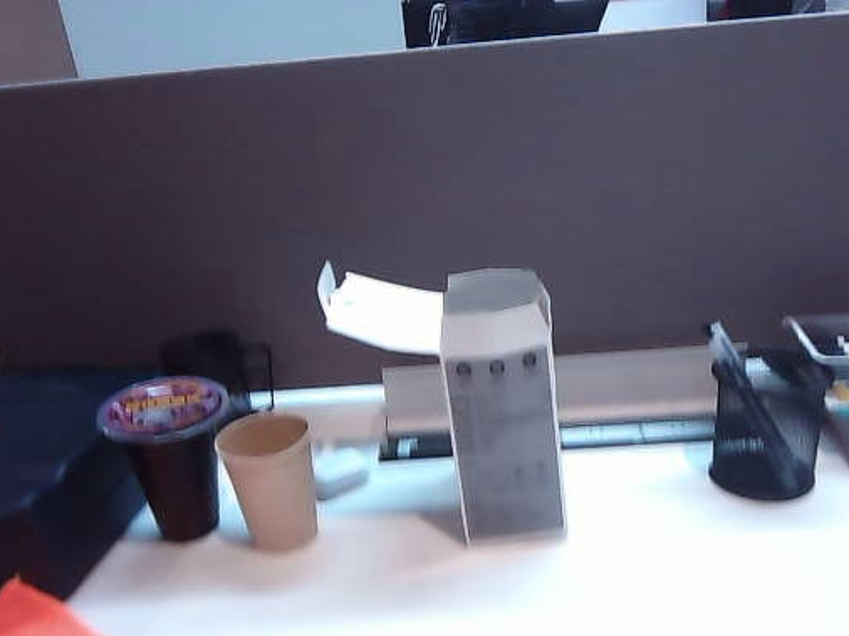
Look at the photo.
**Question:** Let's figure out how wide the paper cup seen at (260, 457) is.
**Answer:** about 59 mm

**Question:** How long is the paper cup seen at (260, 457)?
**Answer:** about 112 mm

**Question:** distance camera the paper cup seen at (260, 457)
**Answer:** about 624 mm

